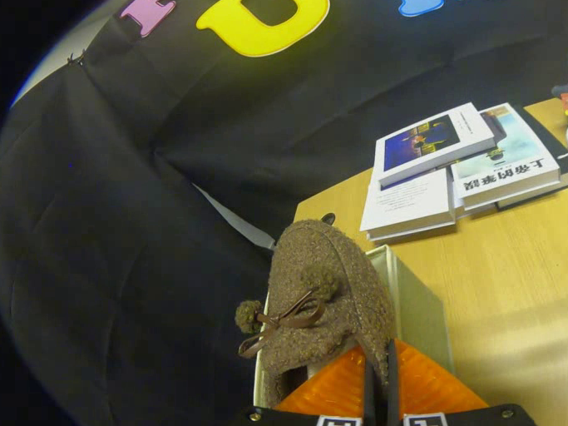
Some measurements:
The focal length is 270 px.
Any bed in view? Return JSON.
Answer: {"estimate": false}
